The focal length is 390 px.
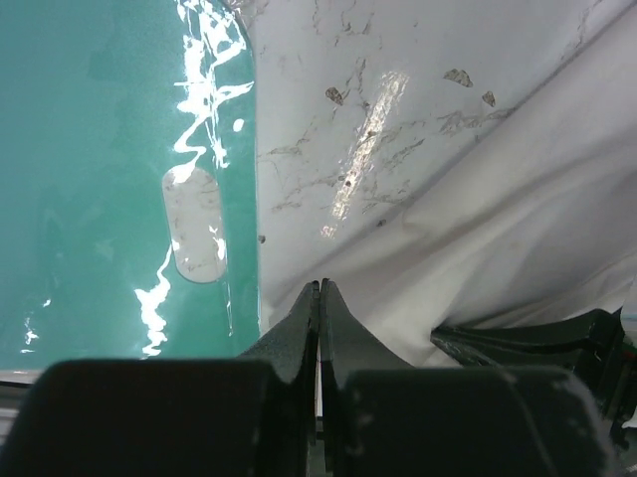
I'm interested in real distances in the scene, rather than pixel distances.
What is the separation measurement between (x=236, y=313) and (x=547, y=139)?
0.223 meters

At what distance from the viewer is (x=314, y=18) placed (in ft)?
0.554

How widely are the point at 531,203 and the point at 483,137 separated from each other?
0.060m

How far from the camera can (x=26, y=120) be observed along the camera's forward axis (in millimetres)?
183

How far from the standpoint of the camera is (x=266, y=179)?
0.701ft

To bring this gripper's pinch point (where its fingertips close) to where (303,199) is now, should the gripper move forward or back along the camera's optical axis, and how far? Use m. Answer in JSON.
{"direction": "forward", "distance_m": 0.074}

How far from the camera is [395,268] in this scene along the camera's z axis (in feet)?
0.860

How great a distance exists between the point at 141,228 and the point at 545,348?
9.52 inches

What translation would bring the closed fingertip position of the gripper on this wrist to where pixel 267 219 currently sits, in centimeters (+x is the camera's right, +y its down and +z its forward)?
(-3.2, -3.1, 8.0)

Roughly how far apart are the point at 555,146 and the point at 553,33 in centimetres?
6.2

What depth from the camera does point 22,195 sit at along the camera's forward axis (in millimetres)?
205

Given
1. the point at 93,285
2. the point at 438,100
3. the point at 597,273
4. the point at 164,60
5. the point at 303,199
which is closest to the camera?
the point at 164,60

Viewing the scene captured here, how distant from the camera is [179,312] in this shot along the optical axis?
10.56 inches

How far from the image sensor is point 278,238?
0.238 m

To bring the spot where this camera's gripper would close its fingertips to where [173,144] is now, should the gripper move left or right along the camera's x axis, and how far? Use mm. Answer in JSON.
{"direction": "left", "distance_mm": 74}

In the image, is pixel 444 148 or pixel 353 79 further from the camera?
pixel 444 148

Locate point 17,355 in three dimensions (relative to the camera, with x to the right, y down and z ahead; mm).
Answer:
(-221, 83, 278)

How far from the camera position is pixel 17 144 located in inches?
7.45

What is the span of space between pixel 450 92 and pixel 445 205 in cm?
6.7

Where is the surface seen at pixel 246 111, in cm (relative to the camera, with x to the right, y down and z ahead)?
(-3.8, -6.3, 19.0)

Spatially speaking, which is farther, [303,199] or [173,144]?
[303,199]

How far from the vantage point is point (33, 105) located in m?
0.179

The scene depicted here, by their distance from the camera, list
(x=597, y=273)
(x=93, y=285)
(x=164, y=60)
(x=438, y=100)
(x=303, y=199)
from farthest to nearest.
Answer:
(x=597, y=273)
(x=93, y=285)
(x=303, y=199)
(x=438, y=100)
(x=164, y=60)

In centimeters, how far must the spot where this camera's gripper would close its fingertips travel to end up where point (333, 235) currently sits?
9.4

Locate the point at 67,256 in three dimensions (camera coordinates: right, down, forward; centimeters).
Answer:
(-15.4, 1.0, 23.1)

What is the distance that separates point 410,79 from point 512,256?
0.474 feet

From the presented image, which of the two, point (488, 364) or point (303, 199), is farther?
point (488, 364)
